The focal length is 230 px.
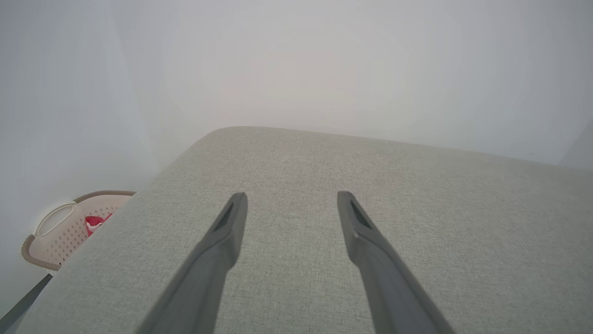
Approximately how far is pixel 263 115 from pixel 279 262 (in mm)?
528

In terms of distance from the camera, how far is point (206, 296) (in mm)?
65

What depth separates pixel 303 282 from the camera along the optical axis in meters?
0.217

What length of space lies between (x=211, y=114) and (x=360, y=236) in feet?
2.386

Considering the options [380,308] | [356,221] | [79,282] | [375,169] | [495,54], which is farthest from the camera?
[495,54]

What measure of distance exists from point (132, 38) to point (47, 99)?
10.62 inches

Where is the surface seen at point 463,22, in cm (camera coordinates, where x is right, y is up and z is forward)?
(39.0, 32.0, 50.9)

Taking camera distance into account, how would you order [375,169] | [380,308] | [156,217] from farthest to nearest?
[375,169] → [156,217] → [380,308]

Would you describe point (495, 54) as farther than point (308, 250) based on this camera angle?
Yes

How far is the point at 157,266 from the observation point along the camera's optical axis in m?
0.226

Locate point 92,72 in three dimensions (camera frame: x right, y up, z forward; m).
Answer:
(-0.543, 0.234, 0.585)

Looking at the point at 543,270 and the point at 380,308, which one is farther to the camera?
the point at 543,270

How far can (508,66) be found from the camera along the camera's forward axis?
0.543 m

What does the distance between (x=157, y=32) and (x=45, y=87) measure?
294mm

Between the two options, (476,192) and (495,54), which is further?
(495,54)

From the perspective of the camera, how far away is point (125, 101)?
0.701 meters

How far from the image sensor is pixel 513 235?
26.1 cm

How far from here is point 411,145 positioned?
0.459 m

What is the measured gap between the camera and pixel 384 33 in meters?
0.544

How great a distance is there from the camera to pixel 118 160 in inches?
28.33

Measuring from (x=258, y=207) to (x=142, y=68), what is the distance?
0.657 m

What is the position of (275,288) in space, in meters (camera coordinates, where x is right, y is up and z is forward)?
(-0.018, -0.121, 0.212)

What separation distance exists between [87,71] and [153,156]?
358mm
